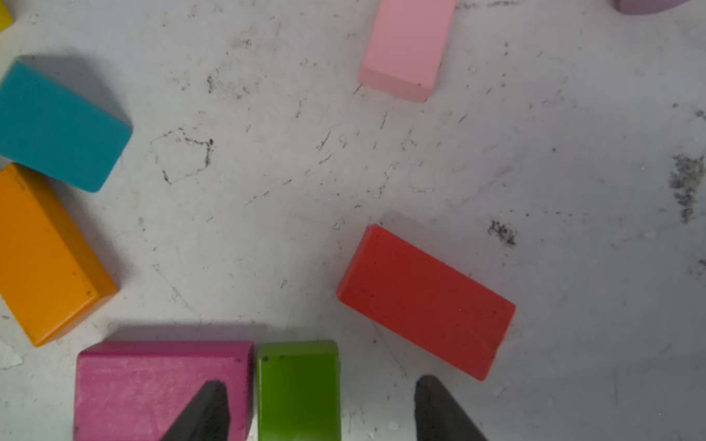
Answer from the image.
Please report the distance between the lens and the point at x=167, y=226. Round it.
14 centimetres.
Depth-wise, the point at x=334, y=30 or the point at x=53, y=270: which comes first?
The point at x=53, y=270.
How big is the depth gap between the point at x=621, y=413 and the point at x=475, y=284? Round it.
2 centimetres.
